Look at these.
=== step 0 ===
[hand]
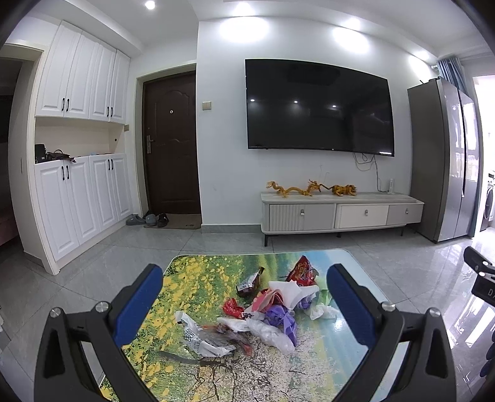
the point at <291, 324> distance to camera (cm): 28.5
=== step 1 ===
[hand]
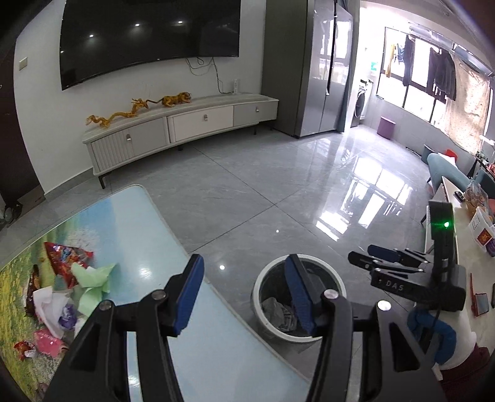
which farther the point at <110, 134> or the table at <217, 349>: point at <110, 134>
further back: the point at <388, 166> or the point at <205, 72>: point at <388, 166>
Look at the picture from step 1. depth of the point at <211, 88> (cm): 152.3
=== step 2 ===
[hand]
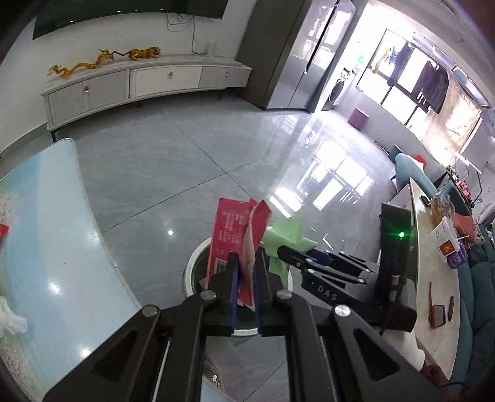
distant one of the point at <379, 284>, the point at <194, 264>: point at <194, 264>
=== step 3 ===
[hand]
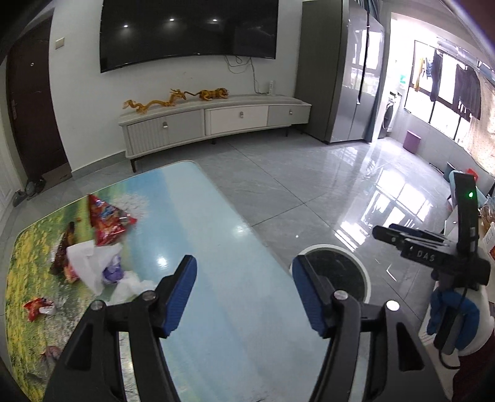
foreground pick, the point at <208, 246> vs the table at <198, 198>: point at <208, 246>
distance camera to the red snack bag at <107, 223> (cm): 24.0
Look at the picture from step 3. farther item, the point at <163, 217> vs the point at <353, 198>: point at <353, 198>
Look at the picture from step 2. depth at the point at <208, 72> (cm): 127.5
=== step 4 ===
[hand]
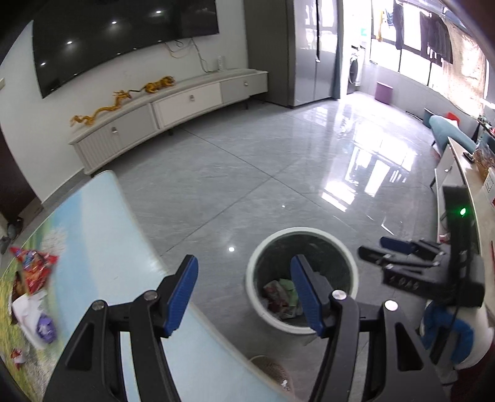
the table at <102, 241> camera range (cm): 21.1
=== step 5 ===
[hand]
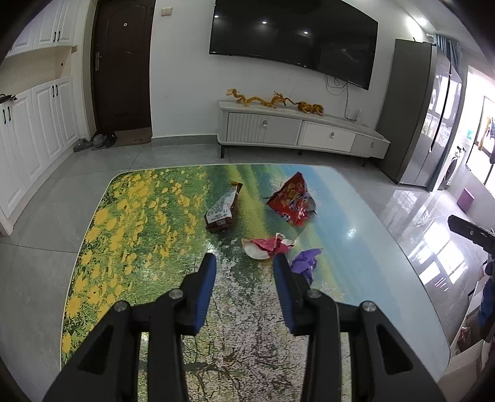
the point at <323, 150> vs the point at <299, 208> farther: point at <323, 150>
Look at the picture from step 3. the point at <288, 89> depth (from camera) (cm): 182.6
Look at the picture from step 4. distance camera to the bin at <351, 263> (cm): 37.1
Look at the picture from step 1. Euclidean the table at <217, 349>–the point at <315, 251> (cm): 76.5
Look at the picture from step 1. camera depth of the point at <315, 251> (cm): 84.5
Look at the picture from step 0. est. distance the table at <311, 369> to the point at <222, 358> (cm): 15.2
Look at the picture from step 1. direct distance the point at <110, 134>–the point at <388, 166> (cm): 264.8
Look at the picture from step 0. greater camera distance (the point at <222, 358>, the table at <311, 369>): point at <222, 358>
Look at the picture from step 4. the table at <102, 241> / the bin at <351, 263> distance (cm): 47.7
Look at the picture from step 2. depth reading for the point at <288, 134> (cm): 156.4
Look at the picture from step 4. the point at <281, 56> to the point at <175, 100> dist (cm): 106.3
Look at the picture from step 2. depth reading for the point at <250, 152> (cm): 119.1
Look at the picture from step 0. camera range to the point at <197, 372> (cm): 21.5
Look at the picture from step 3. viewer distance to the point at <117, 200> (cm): 33.1
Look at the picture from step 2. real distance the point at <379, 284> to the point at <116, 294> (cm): 24.6
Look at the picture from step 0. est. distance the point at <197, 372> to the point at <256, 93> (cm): 182.4
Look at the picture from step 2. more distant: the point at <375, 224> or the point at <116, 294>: point at <375, 224>
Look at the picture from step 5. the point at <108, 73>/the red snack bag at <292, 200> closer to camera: red snack bag at <292, 200>
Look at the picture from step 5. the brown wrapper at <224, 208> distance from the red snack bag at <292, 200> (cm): 11.1
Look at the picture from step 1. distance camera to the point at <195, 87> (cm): 142.0
